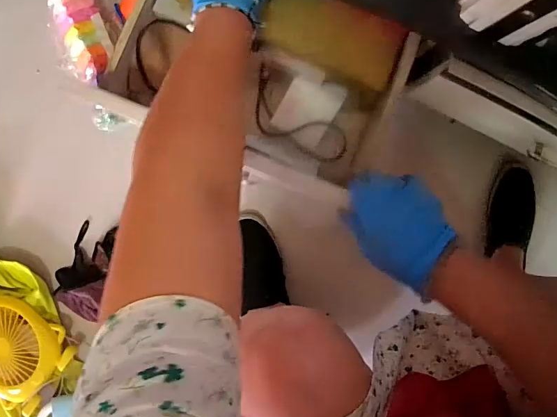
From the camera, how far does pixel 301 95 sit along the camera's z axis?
0.503m

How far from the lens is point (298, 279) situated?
704mm

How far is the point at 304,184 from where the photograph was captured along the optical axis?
546 mm

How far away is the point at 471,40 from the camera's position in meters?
0.393

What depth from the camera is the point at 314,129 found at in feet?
1.719

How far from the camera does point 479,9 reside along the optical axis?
1.069ft

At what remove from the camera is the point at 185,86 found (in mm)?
288

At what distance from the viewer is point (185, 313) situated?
0.633ft

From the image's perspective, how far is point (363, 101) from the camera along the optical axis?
1.718 ft

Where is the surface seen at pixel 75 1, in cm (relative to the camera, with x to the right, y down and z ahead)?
(-34.4, -34.6, 60.4)
